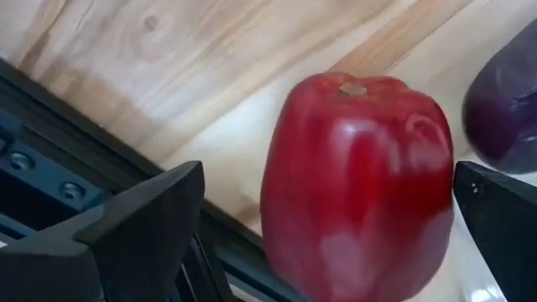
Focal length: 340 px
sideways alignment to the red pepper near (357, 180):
Right: 6 millimetres.
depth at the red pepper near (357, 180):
99 millimetres.
